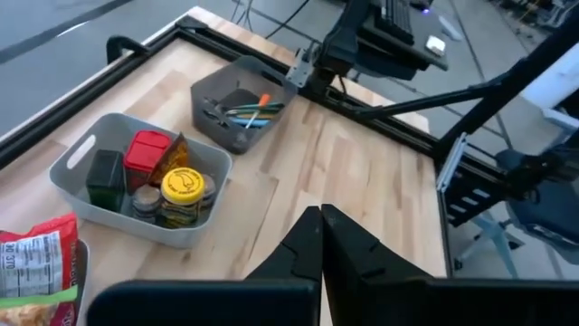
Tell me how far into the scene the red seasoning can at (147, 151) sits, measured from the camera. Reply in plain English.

The distance from the camera to the red seasoning can at (147, 151) is 39.4 cm.

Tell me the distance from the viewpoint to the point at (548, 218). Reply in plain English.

Along the camera's viewing axis, the point at (548, 218) is 137.7 cm out.

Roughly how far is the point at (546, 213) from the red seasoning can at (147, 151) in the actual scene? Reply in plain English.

Between the point at (546, 213) and the red seasoning can at (147, 151), the distance is 176.3 cm.

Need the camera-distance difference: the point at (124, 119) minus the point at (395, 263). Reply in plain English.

Taking the point at (395, 263) as the reference, the point at (124, 119) is farther away by 36.1 cm.

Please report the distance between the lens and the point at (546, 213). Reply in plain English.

Measured from the camera, the point at (546, 213) is 140.1 cm away.

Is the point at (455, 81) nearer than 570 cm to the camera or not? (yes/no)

yes

